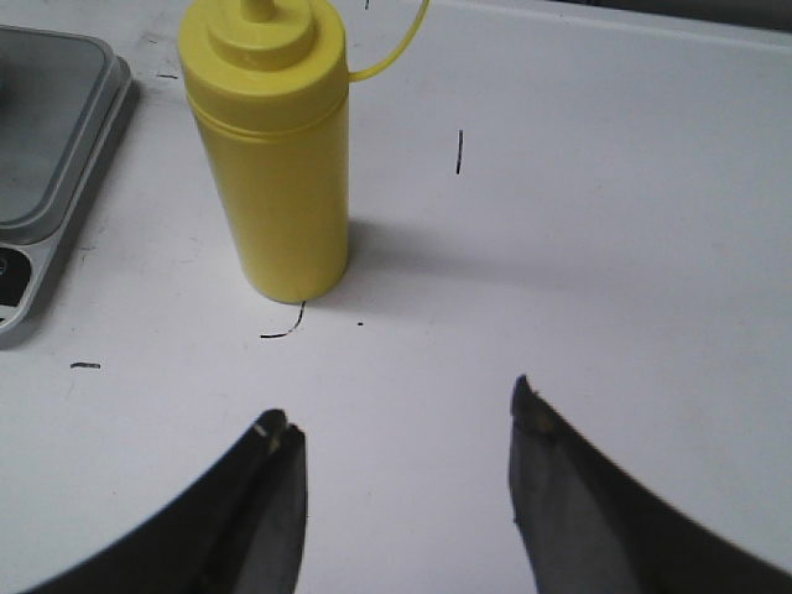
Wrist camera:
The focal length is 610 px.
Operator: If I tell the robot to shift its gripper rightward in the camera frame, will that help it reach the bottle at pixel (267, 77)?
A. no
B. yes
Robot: A
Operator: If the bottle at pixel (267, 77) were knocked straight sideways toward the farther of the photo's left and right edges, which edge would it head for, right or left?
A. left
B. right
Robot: B
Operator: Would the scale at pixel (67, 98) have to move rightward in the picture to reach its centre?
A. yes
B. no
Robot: A
